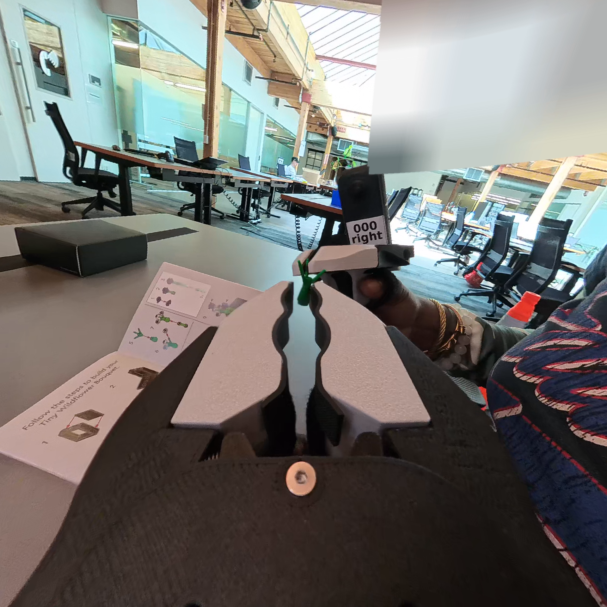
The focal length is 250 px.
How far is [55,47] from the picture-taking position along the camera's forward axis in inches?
136.11

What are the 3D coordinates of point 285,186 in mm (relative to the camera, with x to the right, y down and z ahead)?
(-337, -2204, 4804)

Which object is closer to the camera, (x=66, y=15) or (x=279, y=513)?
(x=279, y=513)

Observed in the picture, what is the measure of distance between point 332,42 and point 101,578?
6790 millimetres

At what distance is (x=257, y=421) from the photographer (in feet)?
0.220

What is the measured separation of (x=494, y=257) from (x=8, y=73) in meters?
6.157

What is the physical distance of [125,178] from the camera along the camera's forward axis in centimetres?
212.4

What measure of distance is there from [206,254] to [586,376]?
1.901ft

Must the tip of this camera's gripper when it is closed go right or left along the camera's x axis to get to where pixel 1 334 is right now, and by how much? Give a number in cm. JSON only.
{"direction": "left", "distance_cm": 28.6}

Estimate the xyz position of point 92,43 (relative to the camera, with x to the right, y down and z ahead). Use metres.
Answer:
(-3.167, -3.903, 3.822)

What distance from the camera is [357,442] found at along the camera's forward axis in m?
0.058

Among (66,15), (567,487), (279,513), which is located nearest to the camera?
(279,513)

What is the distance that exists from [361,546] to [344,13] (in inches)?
248.35

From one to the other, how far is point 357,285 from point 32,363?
0.930 feet

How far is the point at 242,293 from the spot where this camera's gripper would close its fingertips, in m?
0.137

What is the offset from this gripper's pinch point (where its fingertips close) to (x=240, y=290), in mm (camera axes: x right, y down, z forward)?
(-65, -4, 123)

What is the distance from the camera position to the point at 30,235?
35.0 centimetres

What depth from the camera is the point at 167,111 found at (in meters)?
4.750

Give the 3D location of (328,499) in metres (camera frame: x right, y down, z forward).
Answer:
(0.005, 0.036, 0.047)

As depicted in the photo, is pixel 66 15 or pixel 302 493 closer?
pixel 302 493

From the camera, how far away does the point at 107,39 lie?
13.040 feet

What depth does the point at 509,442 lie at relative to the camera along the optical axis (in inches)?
6.57

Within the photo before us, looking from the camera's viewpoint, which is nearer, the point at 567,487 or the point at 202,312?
the point at 567,487

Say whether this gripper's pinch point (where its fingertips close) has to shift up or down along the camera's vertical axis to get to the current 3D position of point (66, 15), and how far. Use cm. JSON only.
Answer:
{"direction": "up", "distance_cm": 389.7}

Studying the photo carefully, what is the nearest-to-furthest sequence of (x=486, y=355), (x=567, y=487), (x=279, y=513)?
(x=279, y=513) → (x=567, y=487) → (x=486, y=355)

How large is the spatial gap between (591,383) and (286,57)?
681.4 cm

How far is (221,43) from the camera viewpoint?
3683 millimetres
